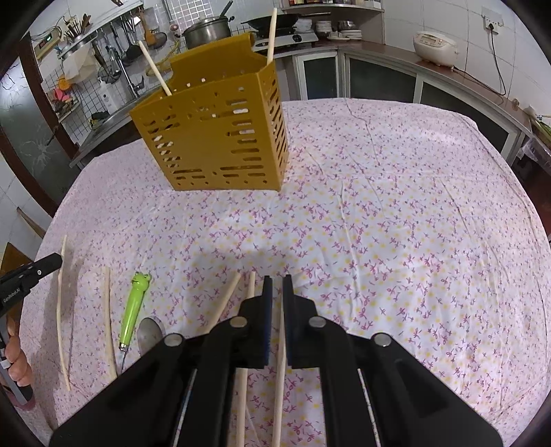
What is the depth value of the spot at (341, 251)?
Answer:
approximately 17.9 cm
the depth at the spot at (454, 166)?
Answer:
approximately 21.3 cm
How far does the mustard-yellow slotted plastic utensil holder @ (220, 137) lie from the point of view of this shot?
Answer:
approximately 18.7 cm
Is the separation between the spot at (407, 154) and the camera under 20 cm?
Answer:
no
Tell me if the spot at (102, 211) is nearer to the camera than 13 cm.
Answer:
no
